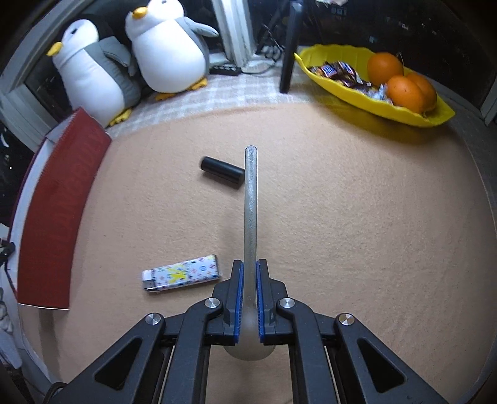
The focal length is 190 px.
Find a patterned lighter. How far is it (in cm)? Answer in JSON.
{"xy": [180, 276], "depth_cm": 16.0}
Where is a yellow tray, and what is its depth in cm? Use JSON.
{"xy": [347, 93], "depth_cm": 17.2}
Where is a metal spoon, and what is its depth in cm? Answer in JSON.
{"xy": [250, 202], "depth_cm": 12.4}
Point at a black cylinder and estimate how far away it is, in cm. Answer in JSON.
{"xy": [221, 172], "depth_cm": 19.0}
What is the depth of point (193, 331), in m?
0.059
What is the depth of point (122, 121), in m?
0.294
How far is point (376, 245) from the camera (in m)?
0.154
